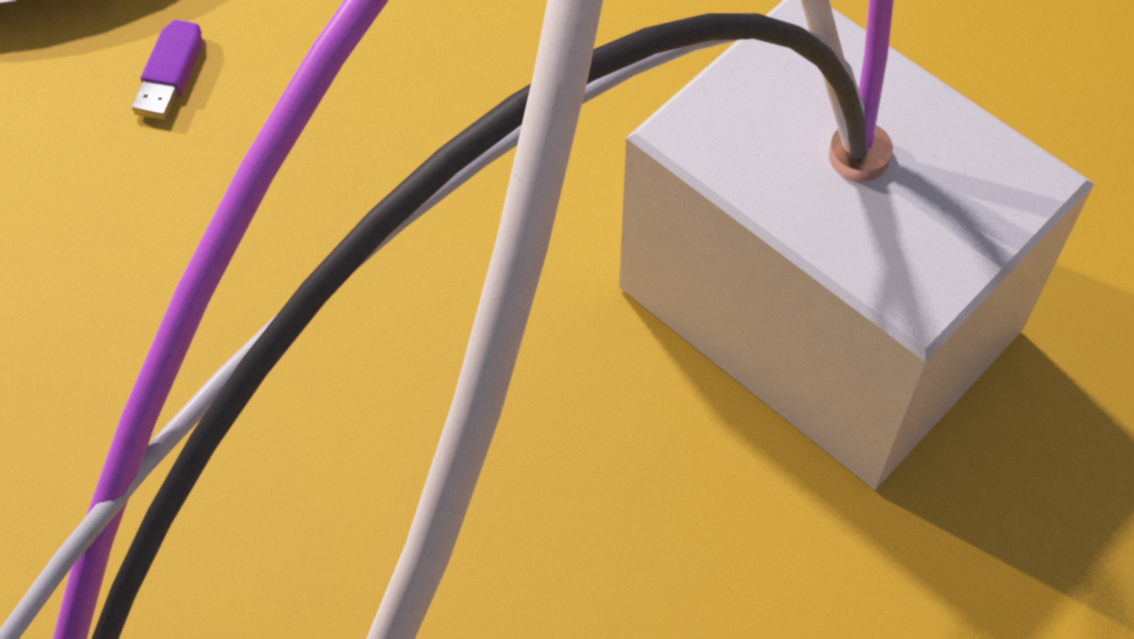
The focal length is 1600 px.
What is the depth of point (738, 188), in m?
0.44
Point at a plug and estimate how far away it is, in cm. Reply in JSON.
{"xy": [168, 69], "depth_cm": 56.1}
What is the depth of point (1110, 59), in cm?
57.3
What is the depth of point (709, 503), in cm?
48.7
